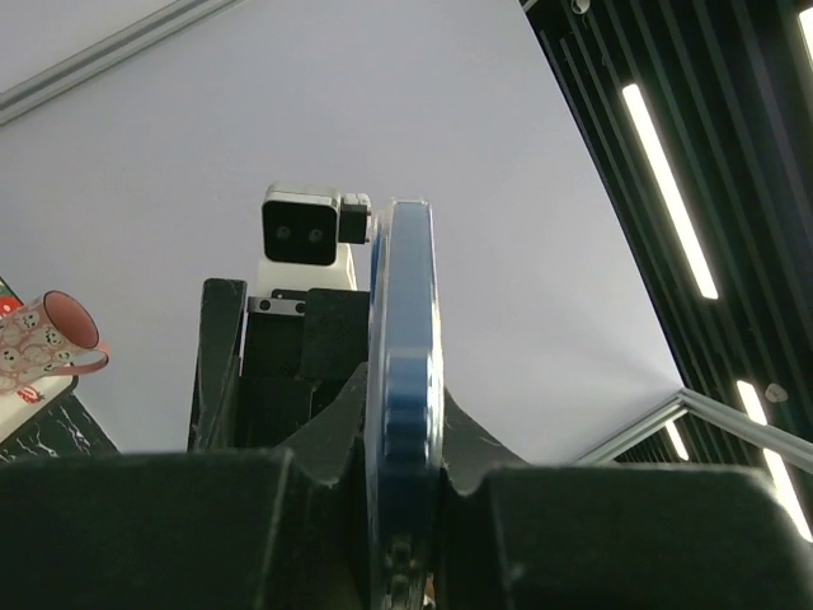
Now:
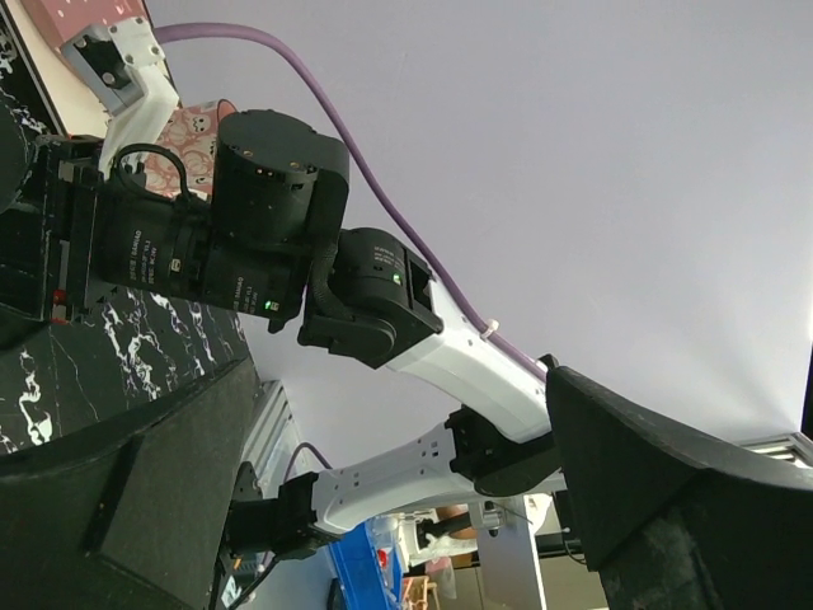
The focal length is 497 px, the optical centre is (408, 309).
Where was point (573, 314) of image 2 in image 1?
[449, 359]
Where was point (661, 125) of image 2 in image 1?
[450, 182]
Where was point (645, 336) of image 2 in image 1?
[518, 355]
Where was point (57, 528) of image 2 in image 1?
on the gripper
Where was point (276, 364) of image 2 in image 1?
hidden
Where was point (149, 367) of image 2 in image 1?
hidden
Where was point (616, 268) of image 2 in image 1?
[467, 308]
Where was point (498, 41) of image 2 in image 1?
[290, 162]
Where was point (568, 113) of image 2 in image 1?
[371, 199]
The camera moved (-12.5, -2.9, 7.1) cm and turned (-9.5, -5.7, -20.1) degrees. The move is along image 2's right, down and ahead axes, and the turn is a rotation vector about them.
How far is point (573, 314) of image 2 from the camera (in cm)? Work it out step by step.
Same point in image 1: (449, 359)
Lens distortion: small
Without the rotation = (449, 359) rotated by (9.5, 5.7, 20.1) degrees = (493, 298)
Shift in x = 493 - 573 = -80 px
Pixels from centre = 493 - 408 = 85 px
Depth = (focal length × move right - pixels from centre × move ahead) / shift = (497 × (-12.5) - 85 × 7.1) / (-80) = (-6212.5 - 603.5) / (-80) = -6816 / (-80) = 85.2 cm
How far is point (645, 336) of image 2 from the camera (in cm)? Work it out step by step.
Same point in image 1: (518, 355)
Lens distortion: small
Without the rotation = (518, 355) rotated by (9.5, 5.7, 20.1) degrees = (560, 319)
Shift in x = 560 - 645 = -85 px
Pixels from centre = 560 - 408 = 152 px
Depth = (focal length × move right - pixels from centre × move ahead) / shift = (497 × (-12.5) - 152 × 7.1) / (-85) = (-6212.5 - 1079.2) / (-85) = -7291.7 / (-85) = 85.8 cm
